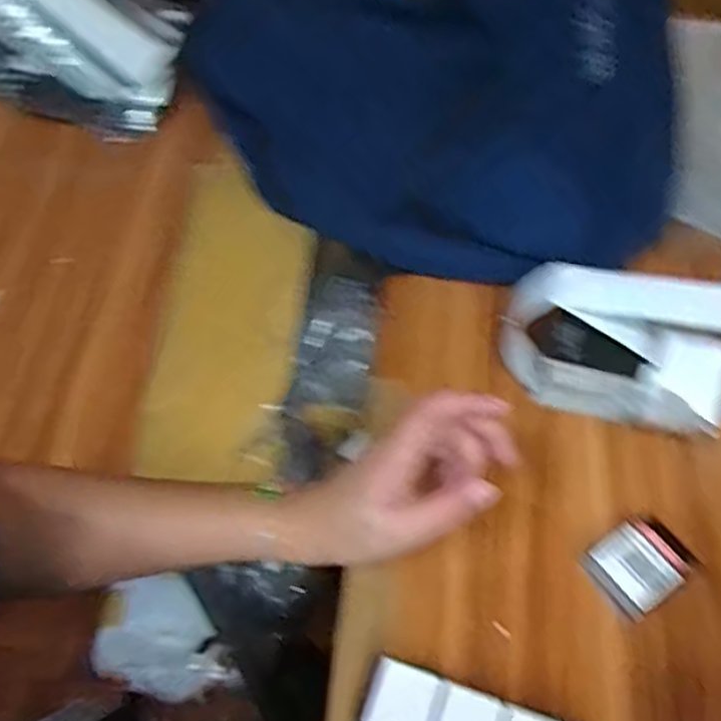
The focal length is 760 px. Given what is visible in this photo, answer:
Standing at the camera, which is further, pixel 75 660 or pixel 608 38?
pixel 75 660

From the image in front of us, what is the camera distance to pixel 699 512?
0.50 m

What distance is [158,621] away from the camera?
1.26m

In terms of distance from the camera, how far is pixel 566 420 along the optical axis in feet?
1.71

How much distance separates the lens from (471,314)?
58.8 cm

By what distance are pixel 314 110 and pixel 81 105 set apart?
25.1cm

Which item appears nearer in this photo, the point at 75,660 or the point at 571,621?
the point at 571,621

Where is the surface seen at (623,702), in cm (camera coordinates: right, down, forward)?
(14.8, 19.2, 42.8)

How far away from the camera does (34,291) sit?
602 millimetres

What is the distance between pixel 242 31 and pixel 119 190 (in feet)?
0.65

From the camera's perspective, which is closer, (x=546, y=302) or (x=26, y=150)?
(x=546, y=302)

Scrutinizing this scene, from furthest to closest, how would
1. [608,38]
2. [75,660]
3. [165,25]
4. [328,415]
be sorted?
[75,660], [165,25], [608,38], [328,415]

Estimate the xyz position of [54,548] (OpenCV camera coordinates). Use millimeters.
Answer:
(-165, 101, 417)

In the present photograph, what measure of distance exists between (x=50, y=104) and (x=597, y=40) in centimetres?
47.7

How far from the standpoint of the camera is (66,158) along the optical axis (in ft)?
2.23

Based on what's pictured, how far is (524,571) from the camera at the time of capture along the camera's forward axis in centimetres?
46.4

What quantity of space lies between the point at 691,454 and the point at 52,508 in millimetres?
405

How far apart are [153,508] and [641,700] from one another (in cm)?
29.3

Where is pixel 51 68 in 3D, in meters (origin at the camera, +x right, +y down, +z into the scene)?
(-0.267, -0.253, 0.659)

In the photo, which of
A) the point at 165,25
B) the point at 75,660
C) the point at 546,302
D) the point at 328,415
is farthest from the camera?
the point at 75,660

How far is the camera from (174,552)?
0.42 m

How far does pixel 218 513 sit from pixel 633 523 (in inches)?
9.58

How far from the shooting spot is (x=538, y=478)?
50.5cm
